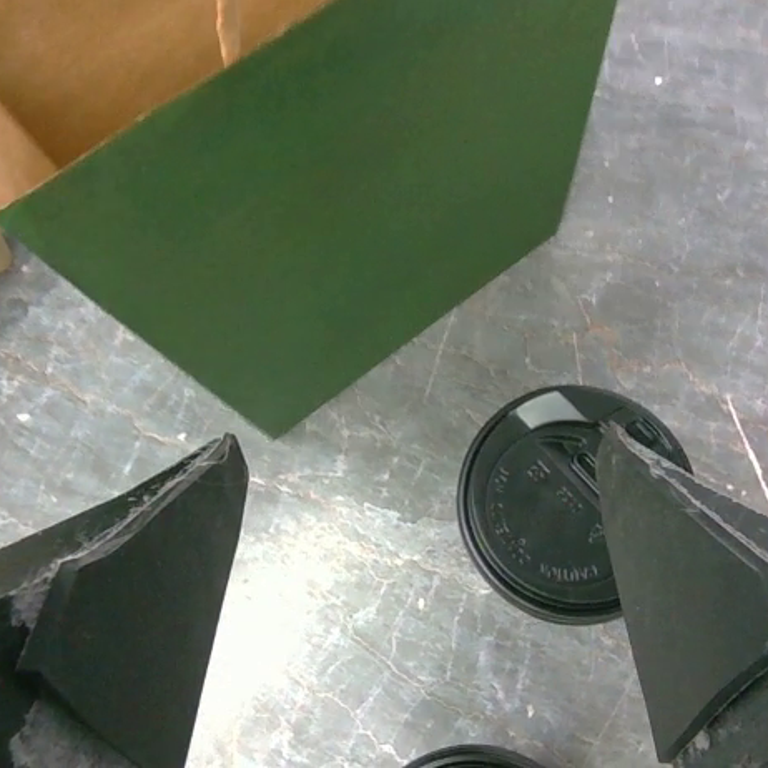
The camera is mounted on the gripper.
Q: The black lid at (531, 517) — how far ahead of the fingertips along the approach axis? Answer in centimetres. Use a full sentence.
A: For the fingertips to be even with the black lid at (531, 517), the arm must advance 4.3 cm.
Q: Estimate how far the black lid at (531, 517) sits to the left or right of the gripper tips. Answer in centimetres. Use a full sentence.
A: The left-right offset of the black lid at (531, 517) with respect to the end effector is 3.9 cm to the right.
